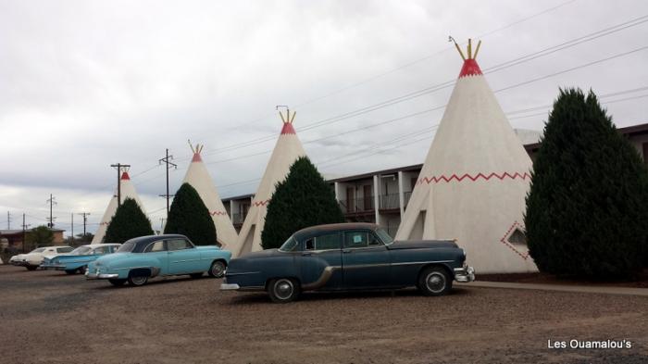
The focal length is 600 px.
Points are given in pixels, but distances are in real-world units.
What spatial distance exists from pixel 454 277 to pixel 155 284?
9.55 metres

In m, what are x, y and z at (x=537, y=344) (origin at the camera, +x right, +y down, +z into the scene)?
(2.19, 1.66, 6.16)

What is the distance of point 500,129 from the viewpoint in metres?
17.2

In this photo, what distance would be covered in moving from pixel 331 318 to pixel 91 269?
9998mm

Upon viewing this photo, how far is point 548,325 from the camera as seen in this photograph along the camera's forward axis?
286 inches

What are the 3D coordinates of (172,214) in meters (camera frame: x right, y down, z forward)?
(-6.77, 1.45, 26.83)

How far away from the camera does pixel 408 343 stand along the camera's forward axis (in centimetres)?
651

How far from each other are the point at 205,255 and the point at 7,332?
28.5 feet

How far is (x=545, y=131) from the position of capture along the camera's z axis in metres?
13.2

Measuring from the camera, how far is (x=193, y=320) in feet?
29.5

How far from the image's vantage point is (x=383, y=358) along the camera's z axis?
5781mm

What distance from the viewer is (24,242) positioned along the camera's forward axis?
65.2 meters

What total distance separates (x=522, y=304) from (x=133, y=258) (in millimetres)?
10527

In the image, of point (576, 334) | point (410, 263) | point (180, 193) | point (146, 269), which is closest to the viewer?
point (576, 334)

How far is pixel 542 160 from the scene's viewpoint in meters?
13.1

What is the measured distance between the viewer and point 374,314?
8.73m

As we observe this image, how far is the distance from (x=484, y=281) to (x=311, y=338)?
802 cm

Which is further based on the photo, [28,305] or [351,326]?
[28,305]

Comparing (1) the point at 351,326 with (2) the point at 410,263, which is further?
(2) the point at 410,263

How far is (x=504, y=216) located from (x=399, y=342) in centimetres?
1023

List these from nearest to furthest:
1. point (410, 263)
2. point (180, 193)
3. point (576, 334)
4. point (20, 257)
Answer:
point (576, 334), point (410, 263), point (180, 193), point (20, 257)

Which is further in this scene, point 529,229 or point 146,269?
point 146,269

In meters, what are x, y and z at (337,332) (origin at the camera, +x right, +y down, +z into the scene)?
(0.16, 1.84, 7.32)
